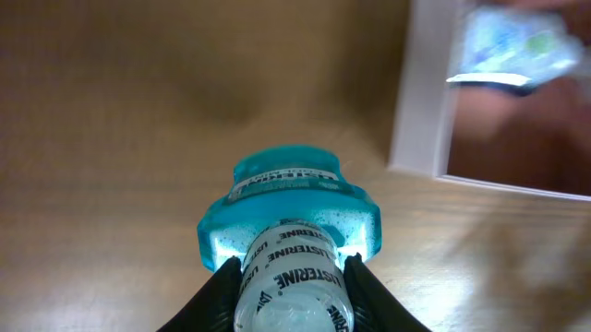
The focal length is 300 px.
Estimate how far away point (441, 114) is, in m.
0.241
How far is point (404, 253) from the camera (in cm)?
32.9
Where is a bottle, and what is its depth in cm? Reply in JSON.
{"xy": [283, 247], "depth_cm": 8.5}
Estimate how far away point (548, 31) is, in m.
0.277
